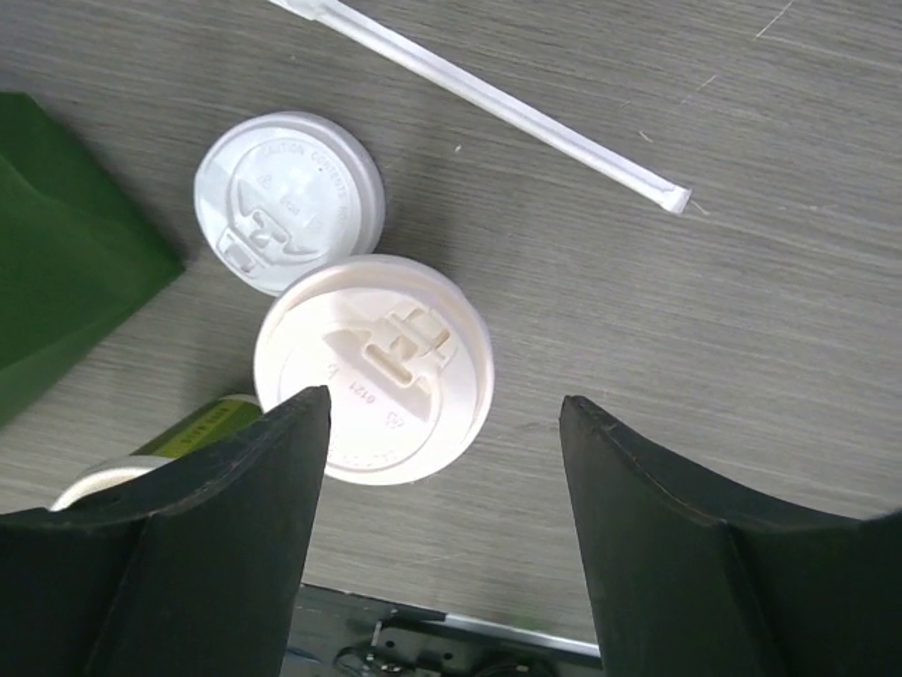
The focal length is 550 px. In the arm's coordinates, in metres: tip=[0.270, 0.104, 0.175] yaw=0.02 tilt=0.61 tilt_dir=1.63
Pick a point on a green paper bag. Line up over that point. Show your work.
Green paper bag: pixel (82, 261)
Spot straight below the gripper: (449, 354)
Offset right in the picture ≈ -0.153 m
Offset up in the picture ≈ 0.027 m
Picture right, in the arm's axes = (cos(yaw), sin(yaw)) = (cos(0.02), sin(0.02)) = (1.000, 0.020)
Picture up, in the arm's axes = (-sin(yaw), cos(yaw)) = (-0.020, 1.000)
Move = offset right * picture right + offset up * picture up = -0.153 * (1.000, 0.020) + 0.027 * (-0.020, 1.000) = (-0.154, 0.024) m
Target = tip + move = (0.270, 0.104) + (-0.154, 0.024) = (0.116, 0.128) m
Length of the move = sqrt((-0.154)^2 + 0.024^2) = 0.156 m
Already lined up (within 0.02 m)? 0.156 >= 0.02, so no
